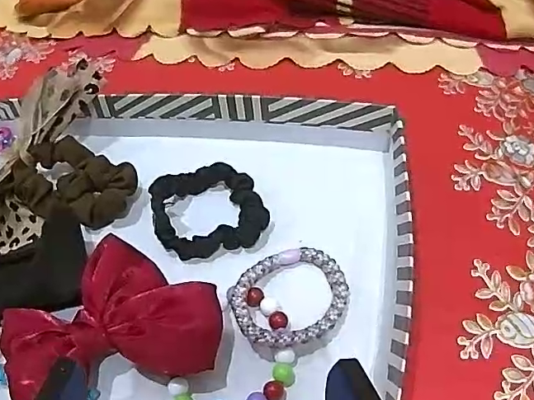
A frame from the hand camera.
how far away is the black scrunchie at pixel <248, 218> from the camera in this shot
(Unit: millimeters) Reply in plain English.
Relative to the camera, the black scrunchie at pixel <248, 218> sits at a depth of 274 millimeters.
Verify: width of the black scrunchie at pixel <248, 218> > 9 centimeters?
no
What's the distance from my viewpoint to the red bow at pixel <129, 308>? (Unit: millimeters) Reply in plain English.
Relative to the camera, the red bow at pixel <129, 308> sits at a depth of 236 millimeters.
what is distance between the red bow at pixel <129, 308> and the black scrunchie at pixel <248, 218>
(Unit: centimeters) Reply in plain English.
distance from the red bow at pixel <129, 308> to the black scrunchie at pixel <248, 218> is roughly 8.4 centimeters
